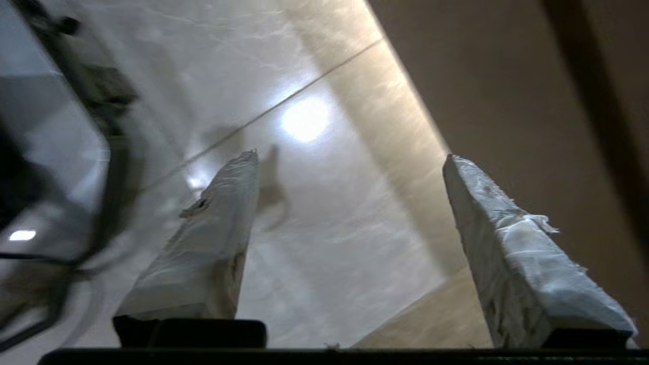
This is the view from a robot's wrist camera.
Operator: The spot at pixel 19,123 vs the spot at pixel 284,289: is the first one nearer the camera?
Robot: yes
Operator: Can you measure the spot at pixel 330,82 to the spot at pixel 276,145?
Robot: 17.0 centimeters
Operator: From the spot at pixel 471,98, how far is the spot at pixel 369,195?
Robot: 38.0 centimeters
